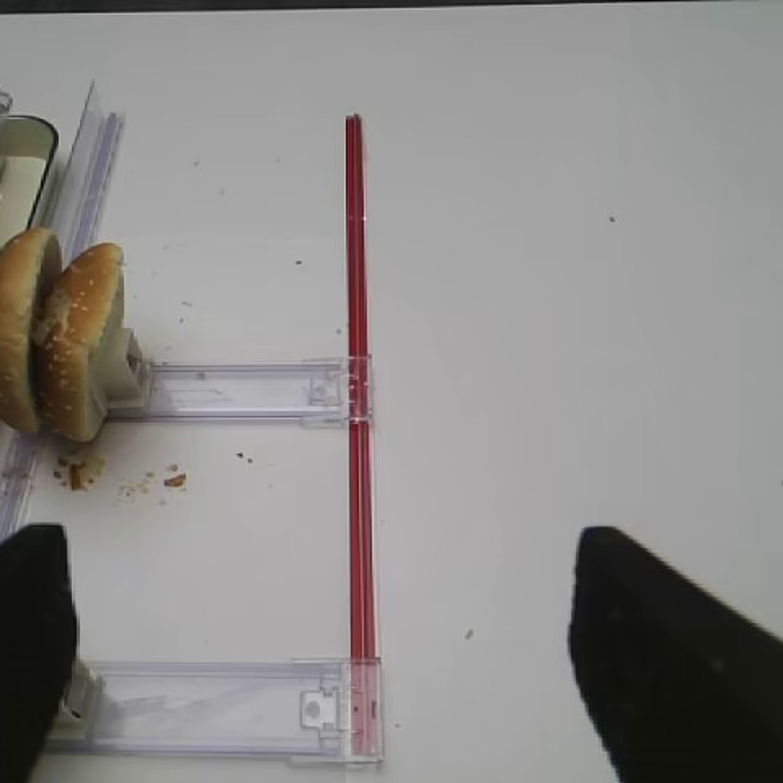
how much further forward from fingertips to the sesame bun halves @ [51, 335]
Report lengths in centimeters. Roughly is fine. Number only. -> 22
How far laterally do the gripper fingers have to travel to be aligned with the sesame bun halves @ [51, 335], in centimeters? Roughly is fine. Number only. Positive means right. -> -11
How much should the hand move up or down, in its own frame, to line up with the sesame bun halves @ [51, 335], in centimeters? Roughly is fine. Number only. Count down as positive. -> 4
